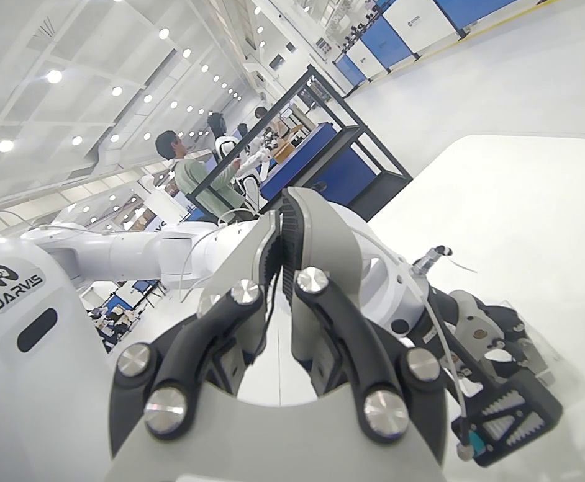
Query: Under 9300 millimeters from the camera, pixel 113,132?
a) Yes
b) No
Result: a)
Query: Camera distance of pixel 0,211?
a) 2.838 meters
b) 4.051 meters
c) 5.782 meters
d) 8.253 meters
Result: b)
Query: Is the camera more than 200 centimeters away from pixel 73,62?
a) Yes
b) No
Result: a)
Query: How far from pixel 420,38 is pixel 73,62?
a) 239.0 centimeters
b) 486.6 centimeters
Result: b)
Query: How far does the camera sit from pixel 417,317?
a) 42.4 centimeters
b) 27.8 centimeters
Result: b)
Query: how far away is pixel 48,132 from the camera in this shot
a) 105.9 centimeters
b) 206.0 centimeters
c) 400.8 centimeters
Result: c)
